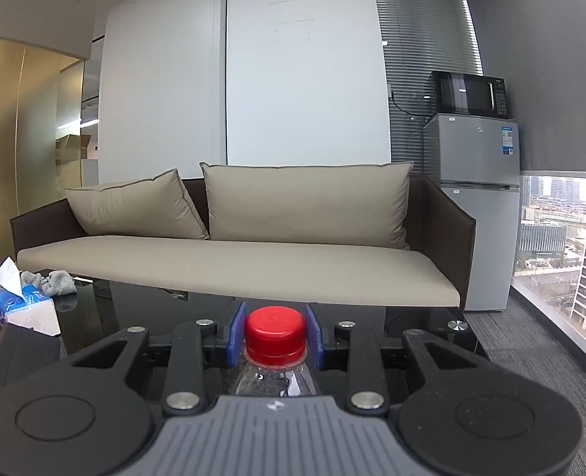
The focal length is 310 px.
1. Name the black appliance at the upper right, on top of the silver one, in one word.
microwave
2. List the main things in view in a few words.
bottle, sofa, cushions, table, tissues, fridge, microwave, window
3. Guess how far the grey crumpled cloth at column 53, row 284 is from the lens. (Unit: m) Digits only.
0.60
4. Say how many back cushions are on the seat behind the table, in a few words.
two cushions
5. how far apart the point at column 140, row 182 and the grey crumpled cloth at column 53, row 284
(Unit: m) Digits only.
0.93
